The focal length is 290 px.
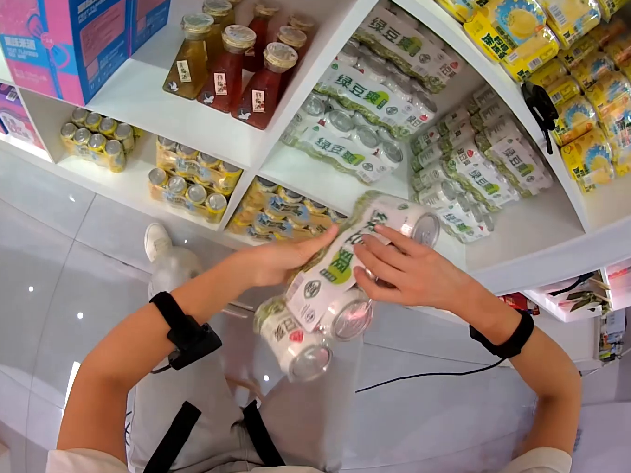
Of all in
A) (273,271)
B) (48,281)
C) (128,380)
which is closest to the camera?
(128,380)

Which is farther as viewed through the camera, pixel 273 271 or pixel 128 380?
pixel 273 271

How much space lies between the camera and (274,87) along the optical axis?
504 millimetres

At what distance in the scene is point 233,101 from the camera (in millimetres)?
521

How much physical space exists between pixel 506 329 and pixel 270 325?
0.943ft

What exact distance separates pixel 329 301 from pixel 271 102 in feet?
1.35

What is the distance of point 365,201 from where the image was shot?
1.226 ft

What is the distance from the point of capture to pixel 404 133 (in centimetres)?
56.6

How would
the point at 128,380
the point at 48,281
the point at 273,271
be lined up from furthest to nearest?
1. the point at 48,281
2. the point at 273,271
3. the point at 128,380

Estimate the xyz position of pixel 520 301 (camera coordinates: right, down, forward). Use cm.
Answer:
(123.6, 38.0, 134.5)

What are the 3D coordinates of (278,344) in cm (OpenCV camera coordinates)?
(-4.0, 12.2, 30.5)

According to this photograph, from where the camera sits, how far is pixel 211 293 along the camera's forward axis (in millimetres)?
293

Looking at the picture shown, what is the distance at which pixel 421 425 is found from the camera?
1.32 m

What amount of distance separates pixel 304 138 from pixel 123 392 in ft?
1.75

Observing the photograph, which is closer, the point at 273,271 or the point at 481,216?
the point at 273,271

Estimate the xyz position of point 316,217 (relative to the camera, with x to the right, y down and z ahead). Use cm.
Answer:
(0.3, -4.7, 70.9)

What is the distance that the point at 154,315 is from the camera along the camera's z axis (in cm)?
24.6

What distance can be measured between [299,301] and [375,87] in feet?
1.35

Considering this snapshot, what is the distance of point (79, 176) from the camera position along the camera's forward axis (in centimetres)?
72.4

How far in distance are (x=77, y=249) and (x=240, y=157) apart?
75.3cm

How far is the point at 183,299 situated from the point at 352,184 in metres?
0.47

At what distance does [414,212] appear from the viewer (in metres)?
0.31
